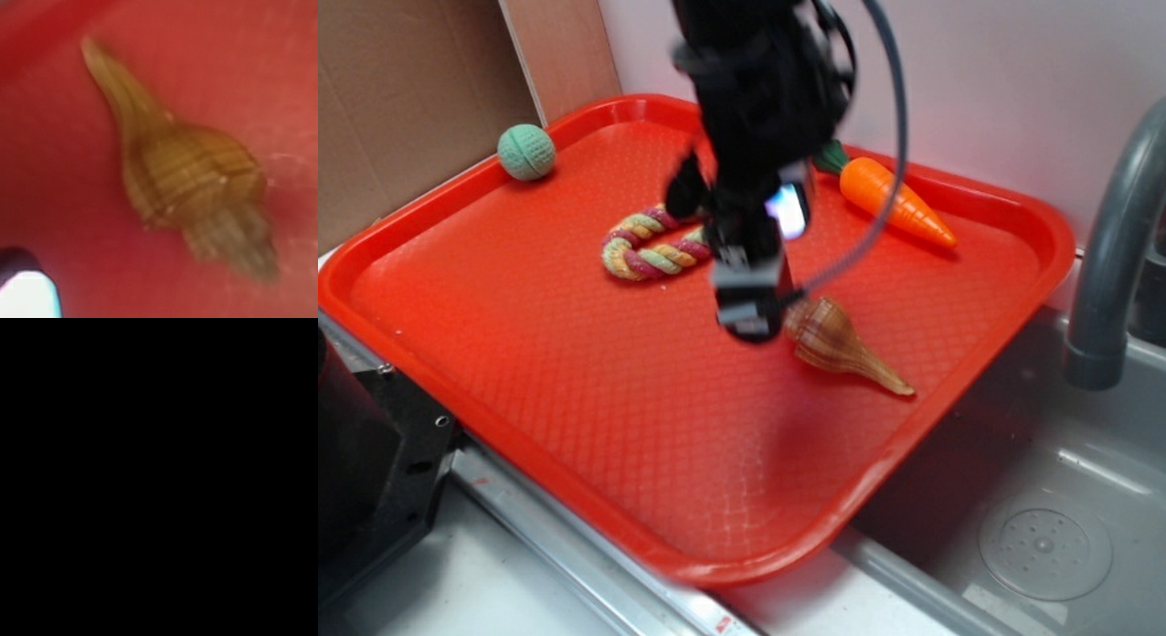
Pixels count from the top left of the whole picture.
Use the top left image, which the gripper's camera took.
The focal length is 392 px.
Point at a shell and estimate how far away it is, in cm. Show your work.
Location: (185, 175)
Opposite edges: (139, 217), (203, 127)
Span in the image = sqrt((203 - 139)**2 + (217 - 127)**2) = 110 px
Actual span ~ 2.7 cm
Depth = focal length * actual span / span in the image = 392 * 2.7 / 110 = 9.6 cm
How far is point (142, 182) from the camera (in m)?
0.093
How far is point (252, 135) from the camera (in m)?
0.117
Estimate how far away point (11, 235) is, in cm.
11.2
